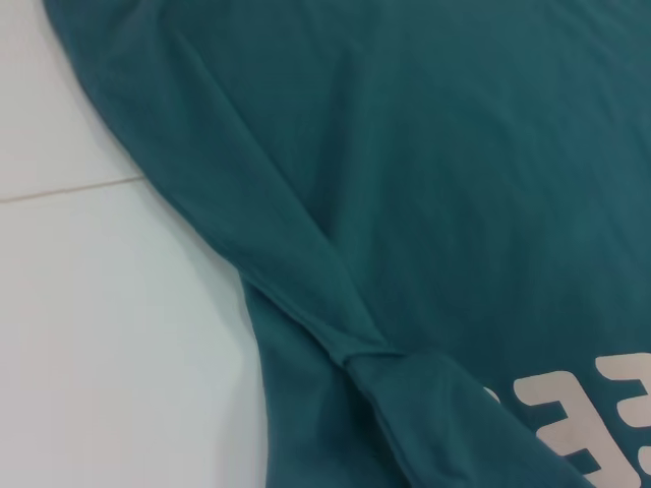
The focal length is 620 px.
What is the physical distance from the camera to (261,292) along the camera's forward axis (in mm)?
265

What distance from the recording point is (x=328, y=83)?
14.18 inches

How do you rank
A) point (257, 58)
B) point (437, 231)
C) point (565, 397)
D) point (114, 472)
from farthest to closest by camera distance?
point (257, 58) → point (437, 231) → point (565, 397) → point (114, 472)

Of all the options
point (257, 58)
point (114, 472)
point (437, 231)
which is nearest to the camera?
point (114, 472)

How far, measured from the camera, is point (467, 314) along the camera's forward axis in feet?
0.89

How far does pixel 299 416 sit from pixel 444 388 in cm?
5.8

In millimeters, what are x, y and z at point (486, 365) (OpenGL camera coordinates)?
(69, -49, -257)

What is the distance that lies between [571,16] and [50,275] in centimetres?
38.4

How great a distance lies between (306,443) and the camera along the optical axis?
8.88 inches

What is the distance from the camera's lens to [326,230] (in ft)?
0.95

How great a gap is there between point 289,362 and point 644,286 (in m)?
0.17

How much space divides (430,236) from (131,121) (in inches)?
6.38

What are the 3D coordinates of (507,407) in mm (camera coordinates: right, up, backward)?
(74, -63, -247)

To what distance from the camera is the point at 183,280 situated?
26.6 cm

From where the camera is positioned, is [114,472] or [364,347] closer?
[114,472]

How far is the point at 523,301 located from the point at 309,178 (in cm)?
11.7

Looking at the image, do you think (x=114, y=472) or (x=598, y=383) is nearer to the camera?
(x=114, y=472)

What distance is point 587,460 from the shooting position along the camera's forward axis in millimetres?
237

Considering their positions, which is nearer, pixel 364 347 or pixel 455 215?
pixel 364 347

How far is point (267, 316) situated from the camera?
25.8cm

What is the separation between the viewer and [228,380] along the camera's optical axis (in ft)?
0.79

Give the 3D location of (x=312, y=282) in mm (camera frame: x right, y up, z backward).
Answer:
(-3, -15, -271)

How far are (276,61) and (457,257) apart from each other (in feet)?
0.54
